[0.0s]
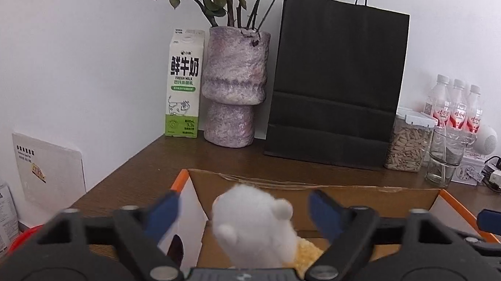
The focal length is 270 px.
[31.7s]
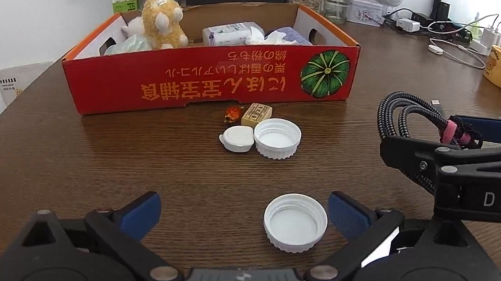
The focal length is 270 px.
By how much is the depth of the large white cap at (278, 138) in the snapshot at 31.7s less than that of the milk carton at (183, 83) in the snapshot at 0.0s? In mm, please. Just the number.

322

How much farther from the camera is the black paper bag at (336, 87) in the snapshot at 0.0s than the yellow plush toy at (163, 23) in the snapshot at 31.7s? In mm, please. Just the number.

163

